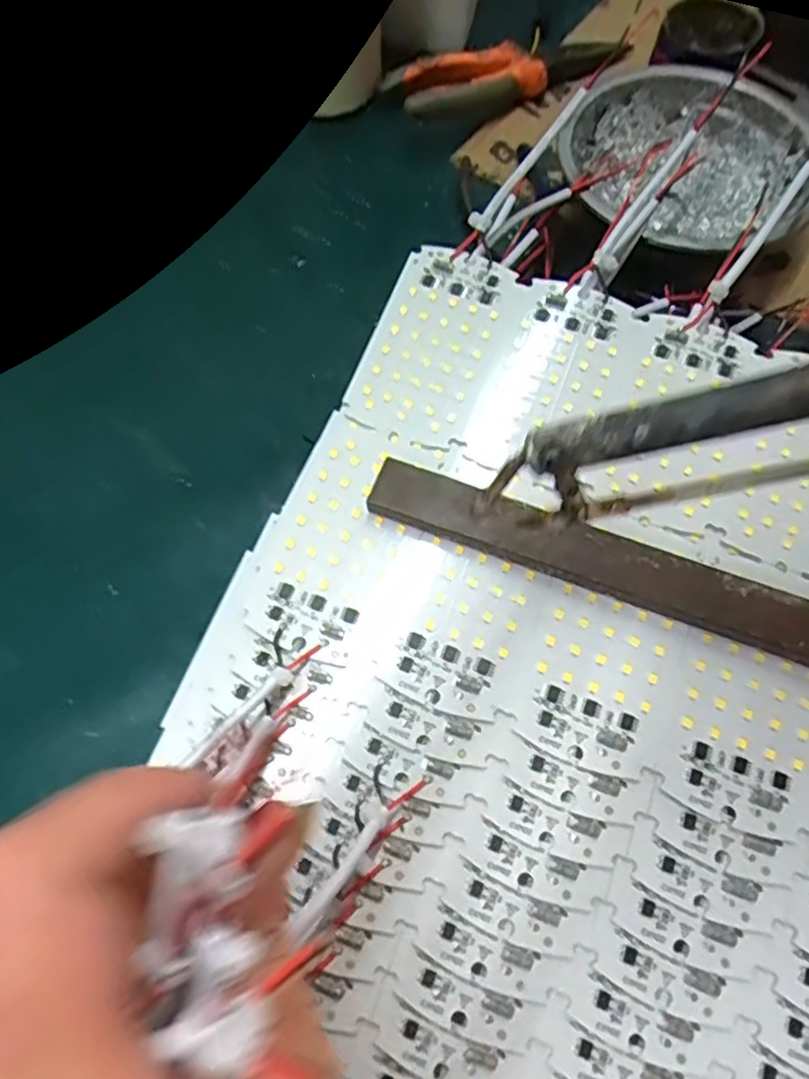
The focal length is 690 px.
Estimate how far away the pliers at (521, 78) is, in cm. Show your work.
Edge pixels: (381, 91), (632, 48)
True size parallel to the image plane: about 14.9 cm
Apparent size = sqrt((632 - 381)^2 + (91 - 48)^2) = 255 px
Distance from the camera = focal length * true size / apparent size = 690 * 14.9 / 255 = 40.3 cm
